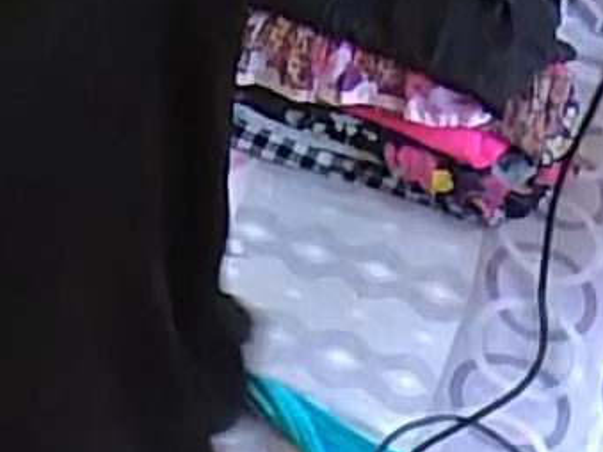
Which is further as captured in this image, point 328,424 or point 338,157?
point 338,157

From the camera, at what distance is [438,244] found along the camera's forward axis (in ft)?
3.306

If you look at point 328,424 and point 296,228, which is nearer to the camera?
point 328,424

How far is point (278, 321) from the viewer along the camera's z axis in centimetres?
97.1

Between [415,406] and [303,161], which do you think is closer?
[415,406]

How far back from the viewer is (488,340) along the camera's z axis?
95.4cm

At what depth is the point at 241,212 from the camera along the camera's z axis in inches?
40.51

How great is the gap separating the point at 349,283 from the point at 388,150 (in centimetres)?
12.7

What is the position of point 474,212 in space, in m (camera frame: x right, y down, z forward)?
(0.157, -0.012, 1.001)

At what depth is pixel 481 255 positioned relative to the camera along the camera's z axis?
1.000 meters

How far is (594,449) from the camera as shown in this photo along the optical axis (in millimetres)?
920

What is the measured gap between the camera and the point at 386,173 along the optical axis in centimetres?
102.6

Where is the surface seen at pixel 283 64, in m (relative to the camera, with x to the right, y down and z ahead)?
(-0.016, -0.147, 0.999)

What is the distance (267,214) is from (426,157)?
0.524 feet

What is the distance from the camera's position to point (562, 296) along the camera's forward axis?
0.985 metres

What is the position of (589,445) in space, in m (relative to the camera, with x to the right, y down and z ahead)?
(0.238, 0.181, 0.918)

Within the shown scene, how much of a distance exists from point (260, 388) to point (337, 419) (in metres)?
0.067

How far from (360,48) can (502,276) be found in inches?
9.39

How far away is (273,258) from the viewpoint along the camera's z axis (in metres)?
1.007

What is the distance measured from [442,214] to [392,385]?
17.2 cm

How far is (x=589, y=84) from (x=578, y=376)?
0.921 ft
